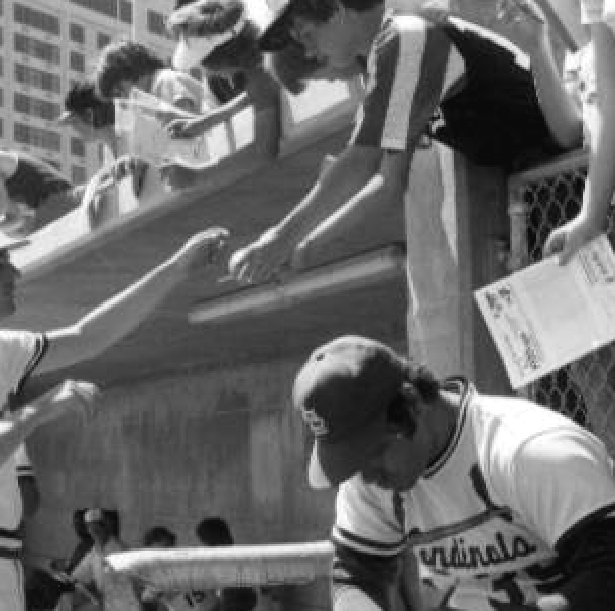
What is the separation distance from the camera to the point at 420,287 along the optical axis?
4238 mm

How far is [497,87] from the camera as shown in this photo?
3.85m

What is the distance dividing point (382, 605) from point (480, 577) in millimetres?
250

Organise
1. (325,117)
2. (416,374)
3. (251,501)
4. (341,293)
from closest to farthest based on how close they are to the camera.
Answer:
(416,374) < (325,117) < (341,293) < (251,501)

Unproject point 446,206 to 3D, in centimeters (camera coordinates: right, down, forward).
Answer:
(35, -25, 414)

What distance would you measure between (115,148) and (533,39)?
3081 millimetres

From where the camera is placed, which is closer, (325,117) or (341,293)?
(325,117)

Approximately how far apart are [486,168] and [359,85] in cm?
48

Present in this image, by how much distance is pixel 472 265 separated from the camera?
4090 millimetres

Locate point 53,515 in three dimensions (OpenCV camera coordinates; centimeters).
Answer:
(-224, 185, 1443)

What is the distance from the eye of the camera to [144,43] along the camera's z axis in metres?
5.91

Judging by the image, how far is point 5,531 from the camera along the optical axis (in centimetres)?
405

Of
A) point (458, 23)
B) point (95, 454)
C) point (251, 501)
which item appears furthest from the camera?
point (95, 454)

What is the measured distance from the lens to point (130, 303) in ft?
14.6

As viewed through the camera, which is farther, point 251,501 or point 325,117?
point 251,501

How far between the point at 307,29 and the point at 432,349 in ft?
2.89

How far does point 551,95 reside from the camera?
12.6 ft

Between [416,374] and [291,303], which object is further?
[291,303]

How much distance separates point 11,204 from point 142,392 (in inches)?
193

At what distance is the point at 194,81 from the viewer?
20.0ft

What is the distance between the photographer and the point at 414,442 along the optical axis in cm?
314

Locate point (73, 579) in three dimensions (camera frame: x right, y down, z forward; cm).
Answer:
(-159, 186, 1114)

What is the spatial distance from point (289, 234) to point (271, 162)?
1410mm
